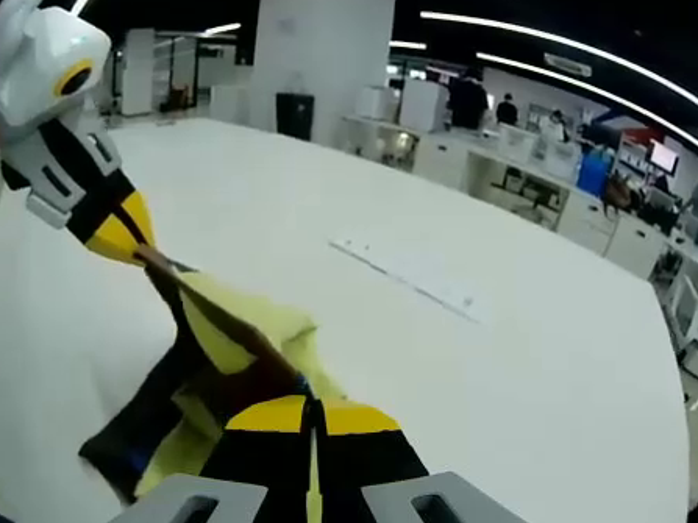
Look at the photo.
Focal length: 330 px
Distance of the point at x=459, y=178 from the lens (m)?
=> The point at x=459, y=178 sits about 2.25m away.
From the viewpoint of this shot, is the point at x=511, y=91 under 3m away? True or false?
=> False
depth from camera for the point at x=174, y=139
I need it in m.
=> I'd say 1.19m.
What's the depth to the point at x=311, y=409 (m)?
=> That's 0.11m.
How far off is the point at x=311, y=409 from the point at x=511, y=91 (m)?
=> Around 6.59m.
Guess how far the point at x=314, y=2 is from the lens. I need it in m.
=> I'd say 2.36m.
Does the point at x=539, y=136 appear deeper in the image than the point at x=344, y=127? True or false?
=> False
